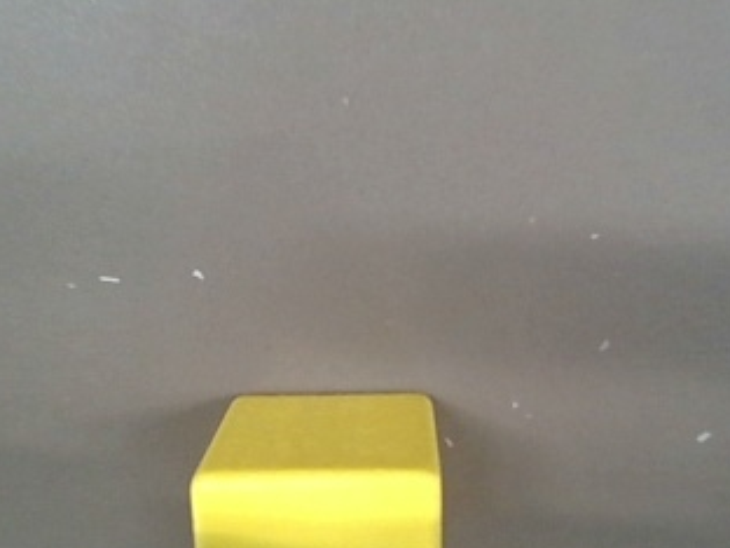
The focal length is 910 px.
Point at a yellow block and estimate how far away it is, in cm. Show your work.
Position in the image: (321, 539)
Opposite edges: (195, 544), (443, 544)
Apparent span = 443 - 195 = 248 px
Actual span ~ 4.9 cm
Distance = focal length * actual span / apparent span = 910 * 4.9 / 248 = 18.0 cm
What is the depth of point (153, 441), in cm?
22.5
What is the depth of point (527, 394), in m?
0.222
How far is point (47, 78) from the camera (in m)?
0.206
